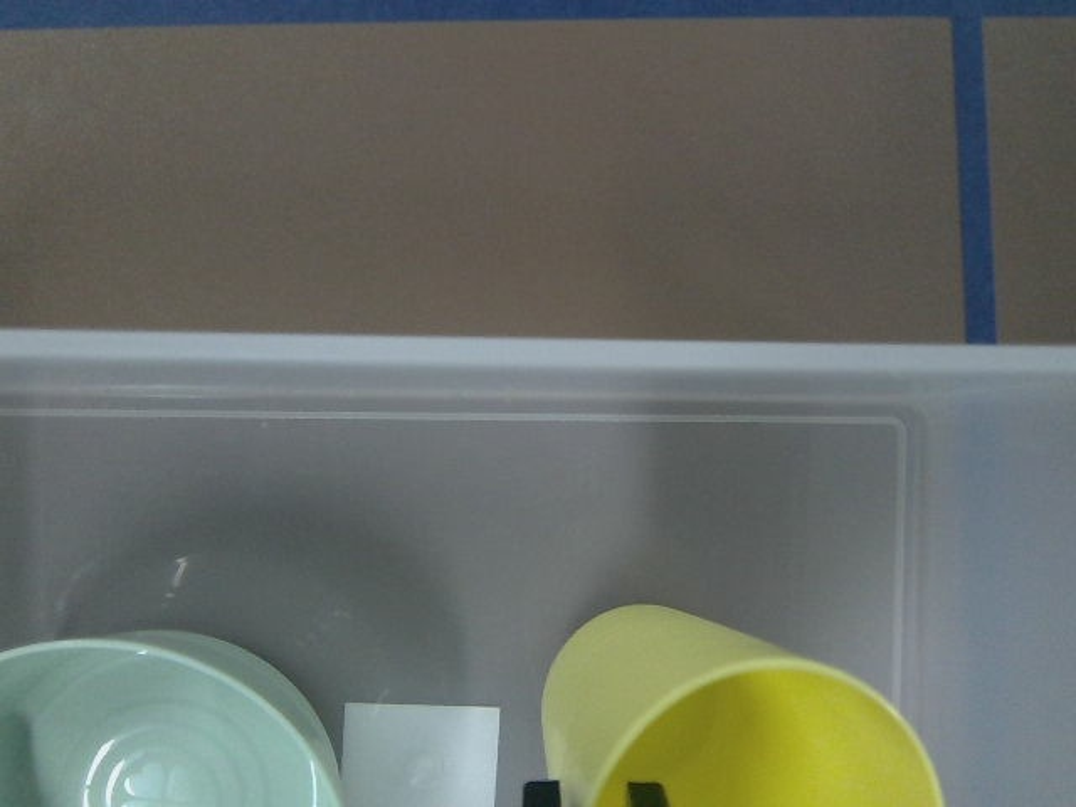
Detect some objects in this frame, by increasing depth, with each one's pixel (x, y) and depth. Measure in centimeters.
light green cup: [165, 718], 22.4 cm
clear plastic bin: [411, 520], 22.8 cm

